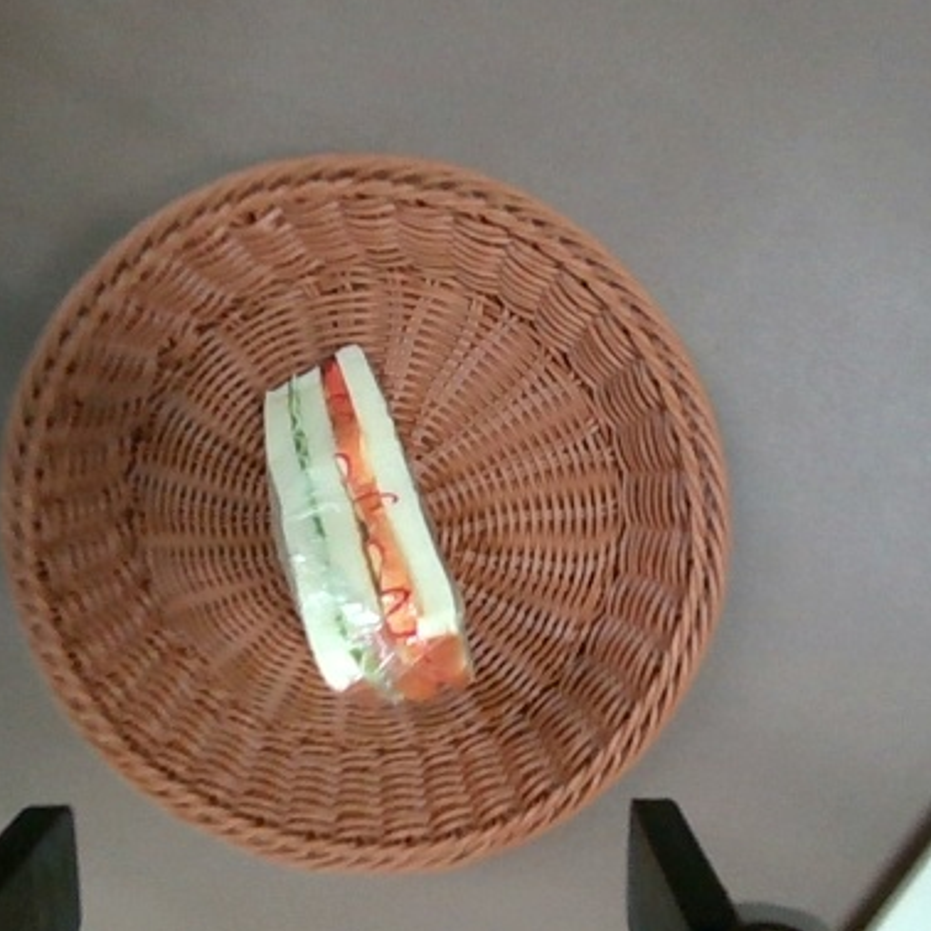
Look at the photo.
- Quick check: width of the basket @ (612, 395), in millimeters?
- It measures about 289 mm.
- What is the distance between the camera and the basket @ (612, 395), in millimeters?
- Close to 396 mm.
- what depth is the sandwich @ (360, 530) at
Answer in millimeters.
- It's roughly 342 mm from the lens.
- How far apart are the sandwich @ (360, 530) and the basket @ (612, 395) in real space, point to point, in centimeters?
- My estimate is 12.4 cm.
